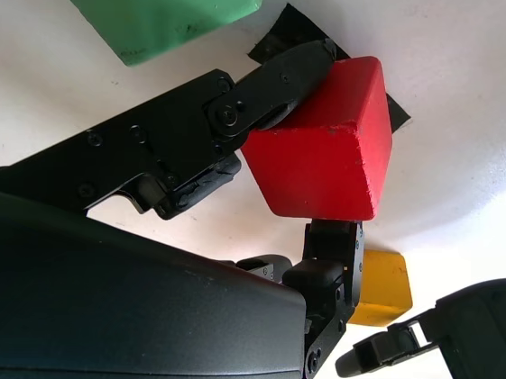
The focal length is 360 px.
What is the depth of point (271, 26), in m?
0.148
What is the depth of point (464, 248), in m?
0.281
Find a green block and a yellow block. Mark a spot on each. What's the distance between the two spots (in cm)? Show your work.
Green block: pixel (141, 22), depth ≈ 10.2 cm
Yellow block: pixel (386, 291), depth ≈ 26.7 cm
Gap across the image ≈ 17.0 cm
Depth gap = 26.7 - 10.2 = 16.5 cm
Distance = √(gap across the image² + depth gap²) = √(17.0² + 16.5²) = 23.7 cm
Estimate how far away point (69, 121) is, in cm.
19.5
